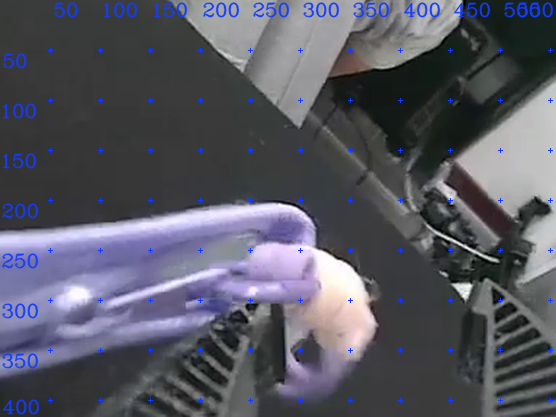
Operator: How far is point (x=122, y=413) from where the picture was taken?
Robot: 9.7 centimeters
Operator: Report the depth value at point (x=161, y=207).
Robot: 36.4 centimeters
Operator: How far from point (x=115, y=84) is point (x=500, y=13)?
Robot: 127.4 centimeters
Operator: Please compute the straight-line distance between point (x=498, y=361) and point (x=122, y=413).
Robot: 5.7 centimeters
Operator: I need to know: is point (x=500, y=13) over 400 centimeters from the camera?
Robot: No
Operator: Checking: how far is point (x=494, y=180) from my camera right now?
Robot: 170.3 centimeters
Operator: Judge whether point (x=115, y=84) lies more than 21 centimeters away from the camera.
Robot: Yes
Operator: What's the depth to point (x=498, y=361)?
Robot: 10.2 centimeters
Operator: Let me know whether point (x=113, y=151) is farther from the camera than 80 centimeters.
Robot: No
